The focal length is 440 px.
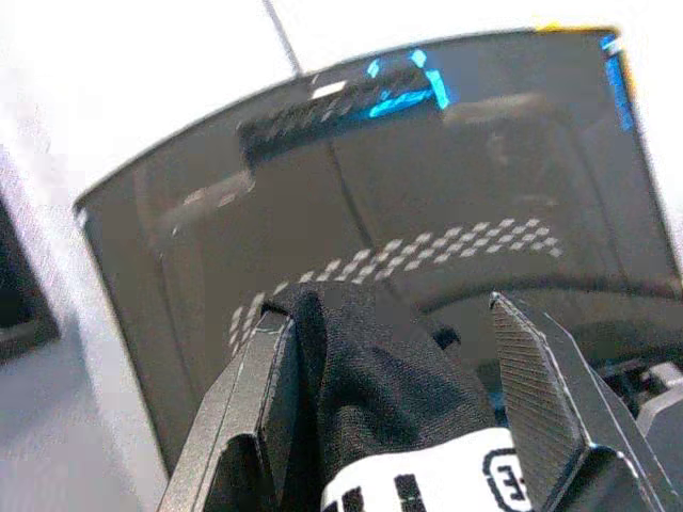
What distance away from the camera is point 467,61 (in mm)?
306

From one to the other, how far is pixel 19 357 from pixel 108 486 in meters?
0.163

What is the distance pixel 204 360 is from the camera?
0.331m

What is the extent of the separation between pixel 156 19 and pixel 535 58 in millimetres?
376

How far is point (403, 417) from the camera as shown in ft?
0.300

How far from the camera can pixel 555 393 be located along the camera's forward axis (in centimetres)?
7.1

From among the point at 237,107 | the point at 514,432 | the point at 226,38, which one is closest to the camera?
the point at 514,432

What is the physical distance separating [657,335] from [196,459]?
369 millimetres

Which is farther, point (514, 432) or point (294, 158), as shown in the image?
point (294, 158)

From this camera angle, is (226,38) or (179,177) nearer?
(179,177)

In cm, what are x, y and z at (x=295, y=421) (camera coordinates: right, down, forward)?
(-1.0, 3.4, 8.8)

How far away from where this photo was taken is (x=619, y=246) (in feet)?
1.060

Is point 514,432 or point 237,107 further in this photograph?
point 237,107

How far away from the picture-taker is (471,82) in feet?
1.007

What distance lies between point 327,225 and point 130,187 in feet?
0.483

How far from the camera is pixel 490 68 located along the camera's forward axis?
0.307 metres

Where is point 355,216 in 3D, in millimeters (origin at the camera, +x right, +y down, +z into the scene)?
(8, -27, 318)

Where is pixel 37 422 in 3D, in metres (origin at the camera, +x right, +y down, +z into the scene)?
(-0.293, 0.162, 0.411)

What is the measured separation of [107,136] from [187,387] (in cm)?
28.8

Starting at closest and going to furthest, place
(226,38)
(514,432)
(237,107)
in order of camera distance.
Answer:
1. (514,432)
2. (237,107)
3. (226,38)

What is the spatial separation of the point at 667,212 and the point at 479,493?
33.3 cm

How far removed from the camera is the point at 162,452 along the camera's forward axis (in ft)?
1.076

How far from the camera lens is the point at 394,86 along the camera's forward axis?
303 mm
